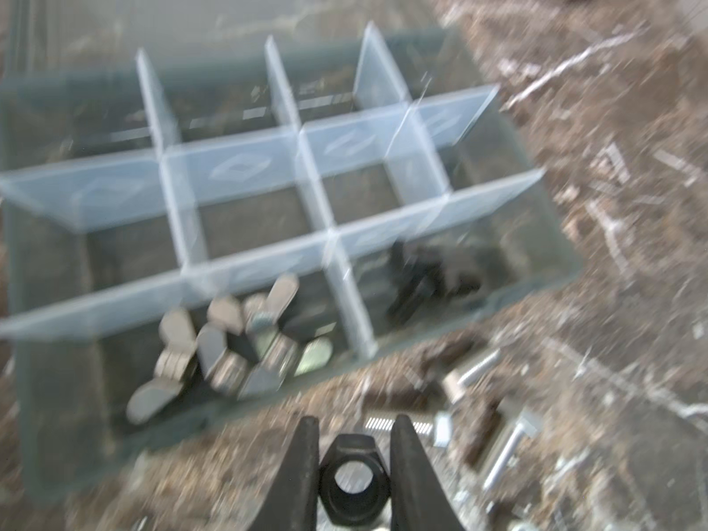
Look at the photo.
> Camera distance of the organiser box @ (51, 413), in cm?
About 13.5 centimeters.
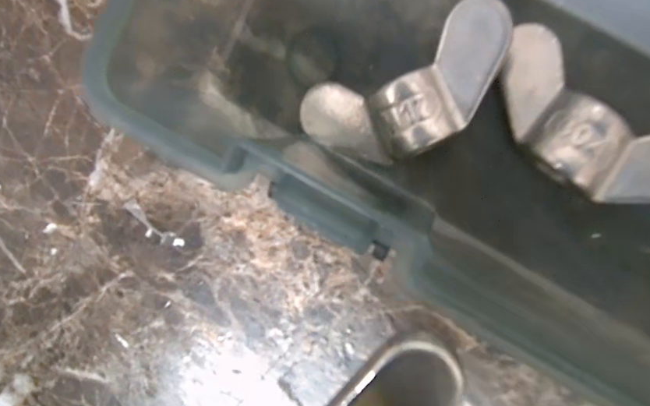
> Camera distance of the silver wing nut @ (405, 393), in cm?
About 9.3 centimeters.
